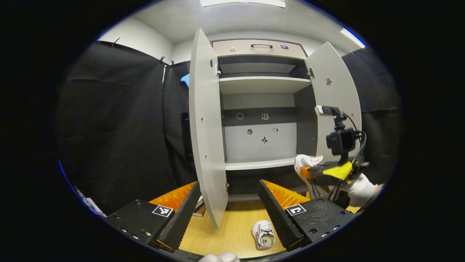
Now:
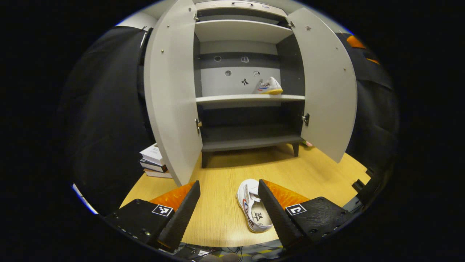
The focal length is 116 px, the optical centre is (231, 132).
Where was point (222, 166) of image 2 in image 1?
[242, 211]
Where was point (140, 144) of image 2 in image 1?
[166, 182]
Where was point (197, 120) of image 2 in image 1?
[226, 182]
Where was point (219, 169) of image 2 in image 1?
[240, 213]
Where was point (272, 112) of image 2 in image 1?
hidden
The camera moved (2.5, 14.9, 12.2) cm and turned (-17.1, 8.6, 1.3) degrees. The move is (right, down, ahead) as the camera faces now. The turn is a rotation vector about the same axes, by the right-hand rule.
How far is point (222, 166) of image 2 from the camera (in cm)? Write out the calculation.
Match in image 1: (242, 211)
Lens distortion: too large to triangulate
Depth ≈ 49.1 cm
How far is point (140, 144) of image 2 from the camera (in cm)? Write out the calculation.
Match in image 1: (166, 182)
Lens distortion: too large to triangulate
Depth ≈ 68.3 cm
